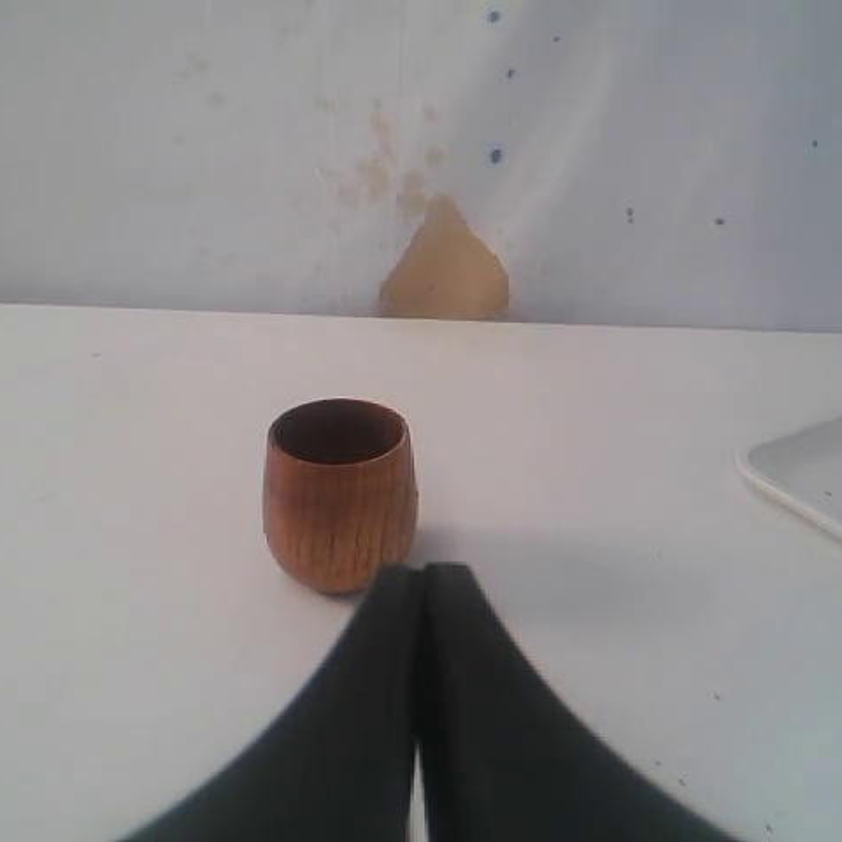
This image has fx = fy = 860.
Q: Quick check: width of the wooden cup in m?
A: approx. 0.071 metres
